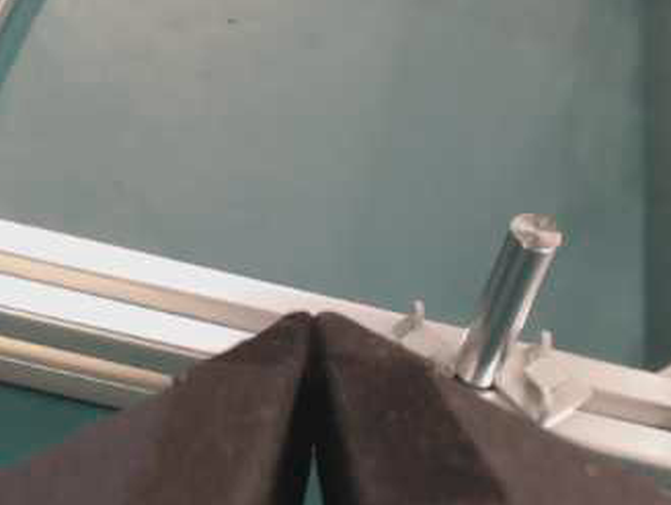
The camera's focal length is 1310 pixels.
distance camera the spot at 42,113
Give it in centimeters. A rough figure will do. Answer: 41 centimeters.
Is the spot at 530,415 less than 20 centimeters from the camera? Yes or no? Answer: No.
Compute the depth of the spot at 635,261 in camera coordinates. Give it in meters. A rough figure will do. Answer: 0.42 meters.
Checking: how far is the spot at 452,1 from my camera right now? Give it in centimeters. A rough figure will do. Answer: 50 centimeters.
